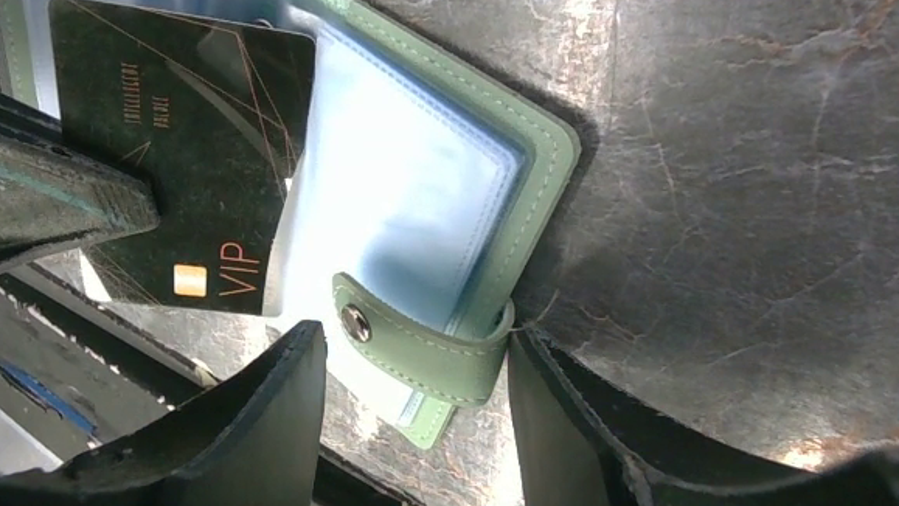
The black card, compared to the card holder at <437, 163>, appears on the left side in the image.
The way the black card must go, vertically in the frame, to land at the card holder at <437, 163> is down.
